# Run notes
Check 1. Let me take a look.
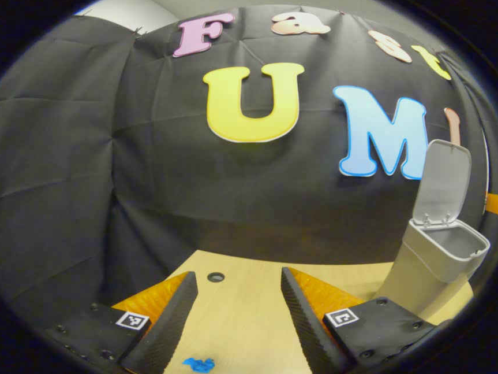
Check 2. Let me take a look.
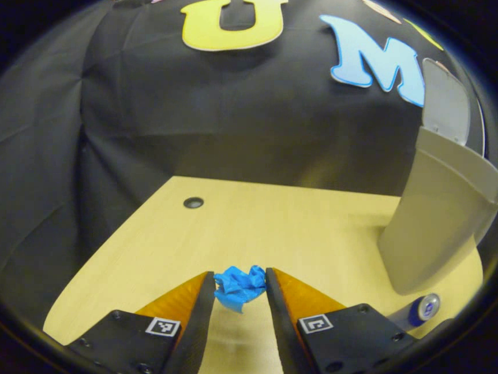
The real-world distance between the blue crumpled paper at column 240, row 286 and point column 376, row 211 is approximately 21.7 inches.
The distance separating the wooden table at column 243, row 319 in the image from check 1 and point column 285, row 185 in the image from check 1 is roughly 17.6 inches.
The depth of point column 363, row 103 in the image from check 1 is 17.2 inches.
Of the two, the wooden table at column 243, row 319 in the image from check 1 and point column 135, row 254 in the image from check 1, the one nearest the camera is the wooden table at column 243, row 319 in the image from check 1.
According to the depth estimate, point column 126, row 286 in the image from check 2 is 9.3 inches from the camera.
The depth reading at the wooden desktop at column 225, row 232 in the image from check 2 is 15.8 inches.
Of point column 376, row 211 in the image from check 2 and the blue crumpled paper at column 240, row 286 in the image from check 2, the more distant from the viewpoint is point column 376, row 211 in the image from check 2.
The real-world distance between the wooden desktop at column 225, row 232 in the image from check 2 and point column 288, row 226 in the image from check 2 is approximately 6.1 inches.
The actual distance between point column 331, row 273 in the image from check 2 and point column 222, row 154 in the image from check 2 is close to 17.9 inches.
